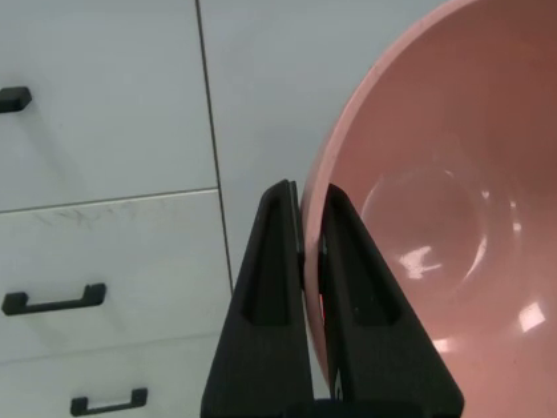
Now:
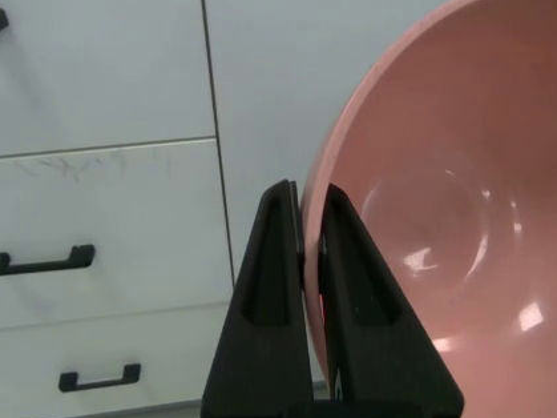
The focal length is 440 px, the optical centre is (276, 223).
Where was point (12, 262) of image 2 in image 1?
[30, 302]
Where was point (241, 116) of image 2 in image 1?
[240, 170]
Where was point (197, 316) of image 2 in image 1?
[201, 344]
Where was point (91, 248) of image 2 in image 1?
[102, 286]
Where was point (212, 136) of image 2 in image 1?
[214, 187]
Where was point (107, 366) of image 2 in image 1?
[115, 392]
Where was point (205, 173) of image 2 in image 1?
[208, 220]
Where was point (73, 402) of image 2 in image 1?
out of view
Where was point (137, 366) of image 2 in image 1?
[144, 391]
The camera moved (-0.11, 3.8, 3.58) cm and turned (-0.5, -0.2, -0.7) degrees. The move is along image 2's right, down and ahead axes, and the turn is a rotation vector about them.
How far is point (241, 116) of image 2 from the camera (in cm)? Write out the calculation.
Match in image 1: (240, 170)
Lens distortion: small
With the camera's turn undone = (240, 170) rotated by (0.5, 0.2, 0.7) degrees = (242, 166)
Parallax in y = 166 - 116 = 50 px
Pixels from centre = 166 - 223 = -57 px
Depth = (focal length * move down - pixels from centre * move ahead) / parallax = (440 * 3.8 - (-57) * 3.58) / 50 = (1672 - (-204.06)) / 50 = 1876.06 / 50 = 37.5 cm
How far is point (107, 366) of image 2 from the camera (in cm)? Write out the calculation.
Match in image 1: (115, 392)
Lens distortion: small
With the camera's turn undone = (115, 392) rotated by (0.5, 0.2, 0.7) degrees = (115, 385)
Parallax in y = 385 - 366 = 19 px
Pixels from centre = 385 - 223 = 162 px
Depth = (focal length * move down - pixels from centre * move ahead) / parallax = (440 * 3.8 - 162 * 3.58) / 19 = (1672 - 579.96) / 19 = 1092.04 / 19 = 57.5 cm
